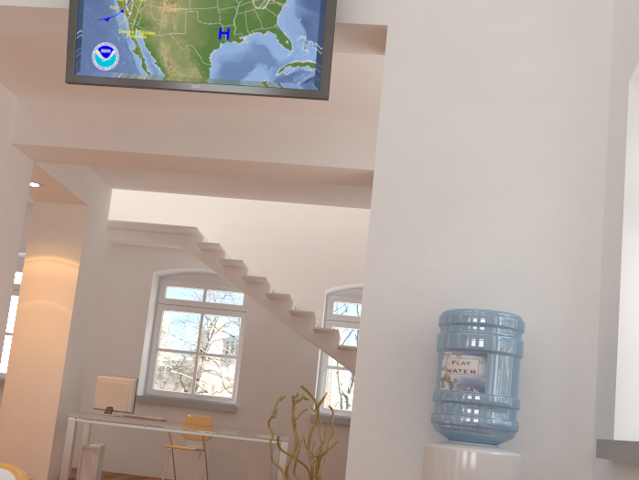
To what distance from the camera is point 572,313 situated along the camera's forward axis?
3.92 meters

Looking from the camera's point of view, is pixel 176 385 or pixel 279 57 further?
pixel 176 385

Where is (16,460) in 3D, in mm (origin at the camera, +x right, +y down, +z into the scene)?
(-3190, 2320, 8298)

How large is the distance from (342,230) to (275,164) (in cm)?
395

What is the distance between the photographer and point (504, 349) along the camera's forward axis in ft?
11.4

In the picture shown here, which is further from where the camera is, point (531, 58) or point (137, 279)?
point (137, 279)

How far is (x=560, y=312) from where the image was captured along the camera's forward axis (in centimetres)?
392

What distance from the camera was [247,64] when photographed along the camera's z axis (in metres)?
4.19

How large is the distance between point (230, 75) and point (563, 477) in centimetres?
254

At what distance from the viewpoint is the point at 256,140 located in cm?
679

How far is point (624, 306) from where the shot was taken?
3613 mm

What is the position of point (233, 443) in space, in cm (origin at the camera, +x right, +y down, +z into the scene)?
(-108, 258, 1011)

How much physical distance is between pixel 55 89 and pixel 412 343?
420 cm

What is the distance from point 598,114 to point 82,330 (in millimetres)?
6524

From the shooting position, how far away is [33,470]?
8270mm

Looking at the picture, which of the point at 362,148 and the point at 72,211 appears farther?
the point at 72,211

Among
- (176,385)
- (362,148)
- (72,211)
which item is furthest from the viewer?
(176,385)

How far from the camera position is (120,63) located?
4.24m

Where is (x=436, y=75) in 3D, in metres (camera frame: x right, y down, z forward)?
(0.59, -0.83, 4.22)

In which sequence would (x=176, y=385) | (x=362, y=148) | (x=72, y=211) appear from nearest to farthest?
(x=362, y=148)
(x=72, y=211)
(x=176, y=385)

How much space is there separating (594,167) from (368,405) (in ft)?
5.27

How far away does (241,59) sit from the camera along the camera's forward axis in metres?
4.19

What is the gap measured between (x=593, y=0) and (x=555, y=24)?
0.23 m
